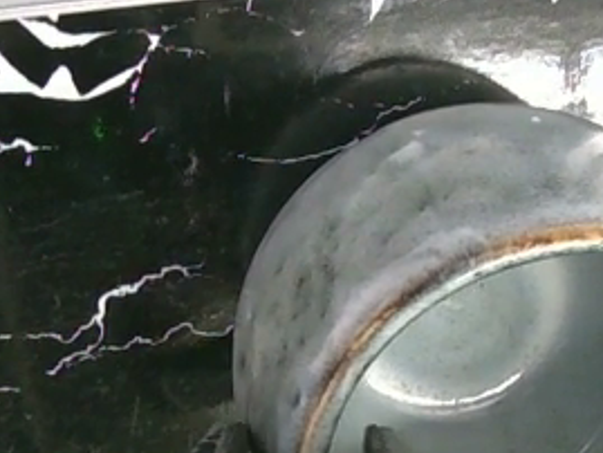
> Determine whether the spot at (x=429, y=57) or the spot at (x=431, y=267) is closer to the camera.
spot at (x=431, y=267)
> What distance separates the spot at (x=501, y=433) from the camera? Give it in metres. Digits only.
0.189
> Would the spot at (x=346, y=200) be more than 0.081 metres from the camera in this shot?
yes
> depth of the spot at (x=377, y=126)
Give it in metres. Digits only.
0.199
